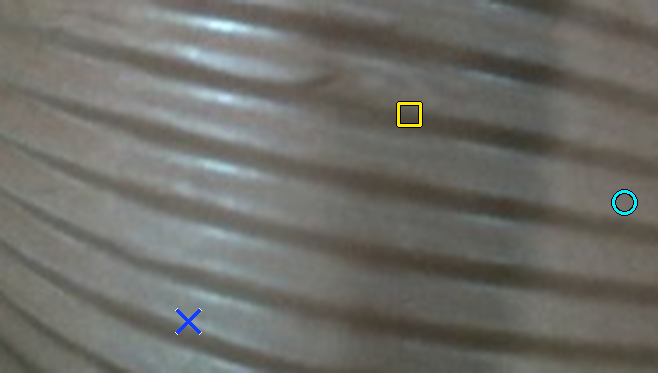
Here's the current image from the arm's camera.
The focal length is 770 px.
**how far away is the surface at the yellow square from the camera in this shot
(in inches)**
1.9 inches

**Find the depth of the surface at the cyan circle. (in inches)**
2.1 inches

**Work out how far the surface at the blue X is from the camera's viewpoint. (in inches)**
1.9 inches

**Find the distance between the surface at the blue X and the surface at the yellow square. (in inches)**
0.8 inches

